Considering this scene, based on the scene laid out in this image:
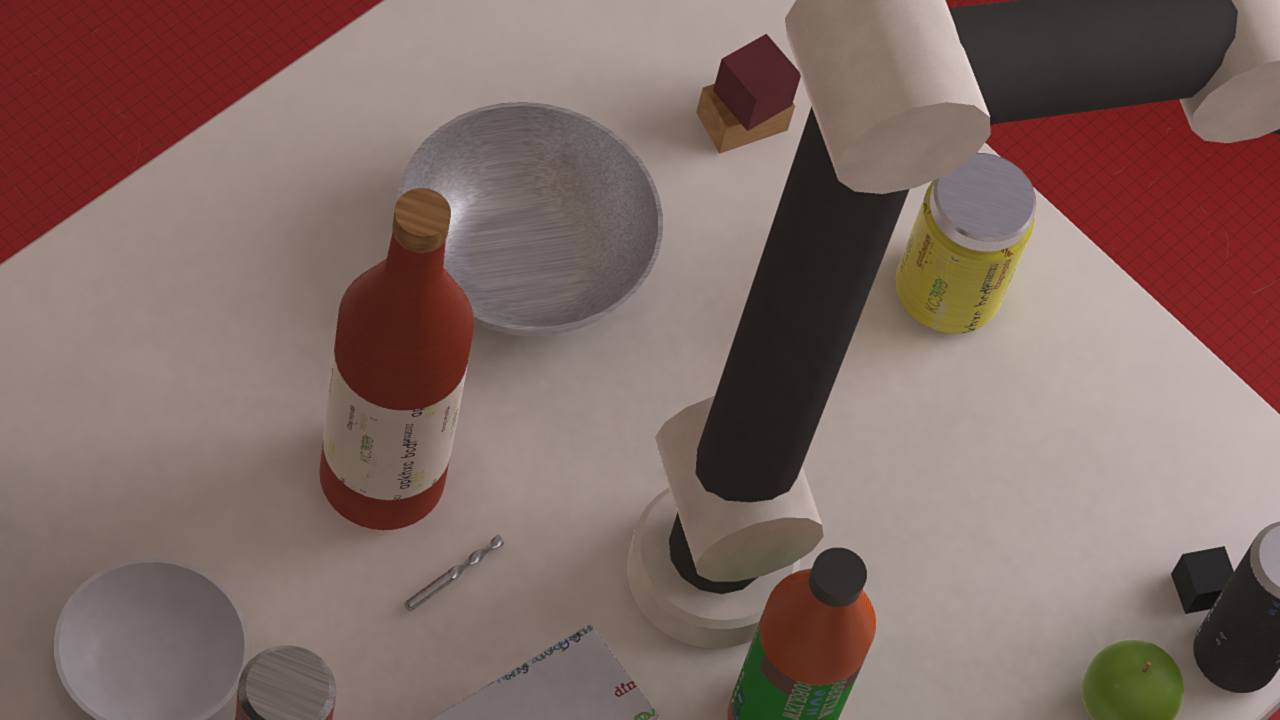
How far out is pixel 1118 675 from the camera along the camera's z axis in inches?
84.18

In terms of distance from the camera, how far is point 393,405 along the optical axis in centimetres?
204.5

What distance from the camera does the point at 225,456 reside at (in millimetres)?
2190

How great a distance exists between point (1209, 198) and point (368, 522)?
1440 mm

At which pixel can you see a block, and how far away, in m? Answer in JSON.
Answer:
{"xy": [756, 82], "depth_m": 2.292}

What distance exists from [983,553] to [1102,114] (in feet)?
4.22

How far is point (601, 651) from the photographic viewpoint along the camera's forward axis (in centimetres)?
207.3

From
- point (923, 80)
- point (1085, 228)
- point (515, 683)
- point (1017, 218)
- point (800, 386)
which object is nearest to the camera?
point (923, 80)

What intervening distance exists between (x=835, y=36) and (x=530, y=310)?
59.0cm

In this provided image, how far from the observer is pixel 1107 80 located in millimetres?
1783

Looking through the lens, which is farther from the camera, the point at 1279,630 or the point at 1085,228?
the point at 1085,228

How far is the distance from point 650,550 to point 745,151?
1.036 feet

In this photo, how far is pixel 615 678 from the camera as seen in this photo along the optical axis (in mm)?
2066

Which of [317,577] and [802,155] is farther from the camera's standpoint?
[317,577]

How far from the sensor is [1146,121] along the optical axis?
3.44m

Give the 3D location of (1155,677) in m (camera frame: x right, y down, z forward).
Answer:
(0.301, 0.185, 2.138)

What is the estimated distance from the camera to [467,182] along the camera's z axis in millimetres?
2288

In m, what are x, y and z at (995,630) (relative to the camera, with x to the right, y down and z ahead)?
(0.214, 0.163, 2.201)
